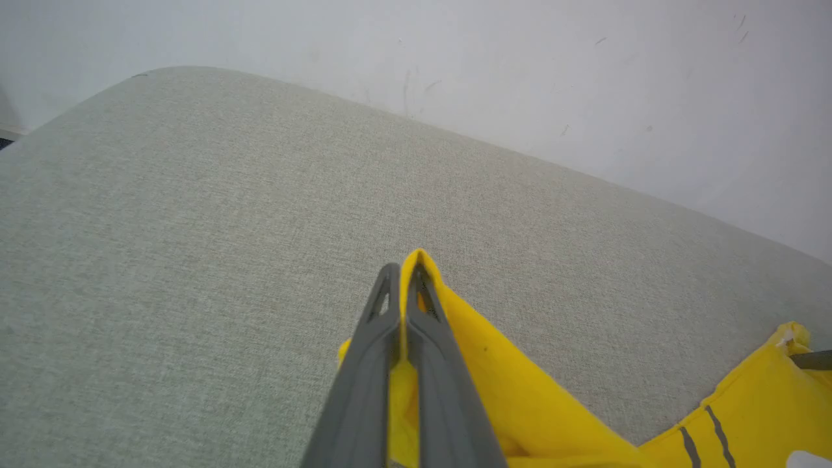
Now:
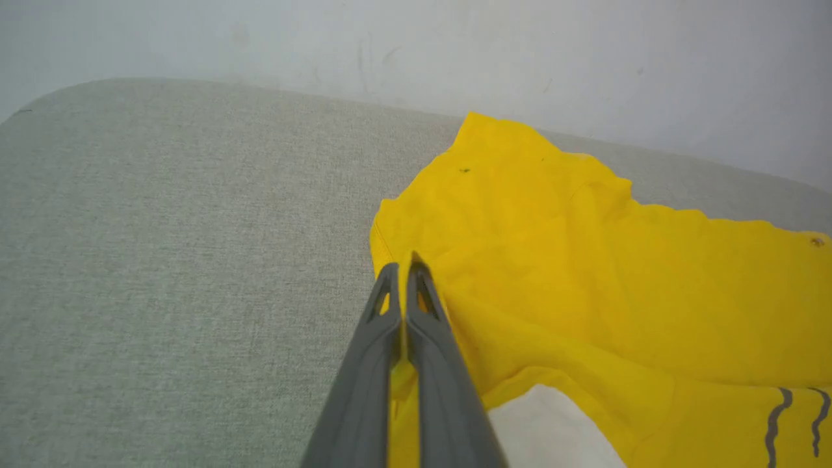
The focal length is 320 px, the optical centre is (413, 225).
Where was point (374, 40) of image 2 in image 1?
[419, 71]
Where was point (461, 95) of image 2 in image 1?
[487, 126]
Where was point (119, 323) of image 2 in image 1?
[199, 212]
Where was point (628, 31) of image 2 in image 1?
[641, 88]
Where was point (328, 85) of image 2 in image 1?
[374, 103]
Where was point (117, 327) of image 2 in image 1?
[197, 214]
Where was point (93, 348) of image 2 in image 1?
[178, 223]
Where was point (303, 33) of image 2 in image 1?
[362, 58]
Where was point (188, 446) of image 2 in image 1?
[234, 291]
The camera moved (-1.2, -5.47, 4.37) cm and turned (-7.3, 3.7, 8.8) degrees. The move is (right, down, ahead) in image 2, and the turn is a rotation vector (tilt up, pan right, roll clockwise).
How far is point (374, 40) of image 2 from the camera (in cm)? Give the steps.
Same point in image 1: (419, 71)
Lens distortion: small
With the camera's turn undone = (419, 71) rotated by (7.3, -3.7, -8.8) degrees = (369, 19)
Shift in y = 19 - 40 = -21 px
Pixels from centre = 19 - 225 = -206 px
Depth = (focal length · move down - pixels from centre · move ahead) / shift = (320 · (-5.47) - (-206) · 4.37) / (-21) = (-1750.4 - (-900.22)) / (-21) = -850.18 / (-21) = 40.5 cm
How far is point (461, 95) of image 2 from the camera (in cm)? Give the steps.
Same point in image 1: (487, 126)
Lens distortion: small
With the camera's turn undone = (487, 126) rotated by (7.3, -3.7, -8.8) degrees = (449, 72)
Shift in y = 72 - 95 = -23 px
Pixels from centre = 72 - 225 = -153 px
Depth = (focal length · move down - pixels from centre · move ahead) / shift = (320 · (-5.47) - (-153) · 4.37) / (-23) = (-1750.4 - (-668.61)) / (-23) = -1081.79 / (-23) = 47.0 cm
